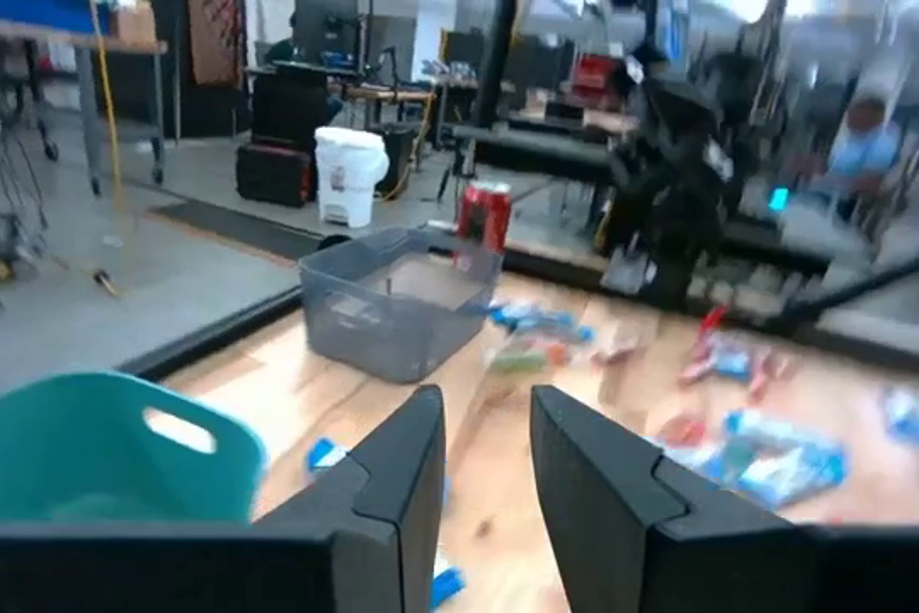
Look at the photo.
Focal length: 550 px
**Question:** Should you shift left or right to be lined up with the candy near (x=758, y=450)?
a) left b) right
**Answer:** b

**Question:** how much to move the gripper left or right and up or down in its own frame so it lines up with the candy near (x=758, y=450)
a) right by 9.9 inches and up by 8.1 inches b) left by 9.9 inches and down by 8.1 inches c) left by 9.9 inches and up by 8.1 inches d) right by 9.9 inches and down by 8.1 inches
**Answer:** d

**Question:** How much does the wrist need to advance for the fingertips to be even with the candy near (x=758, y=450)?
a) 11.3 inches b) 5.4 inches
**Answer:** a

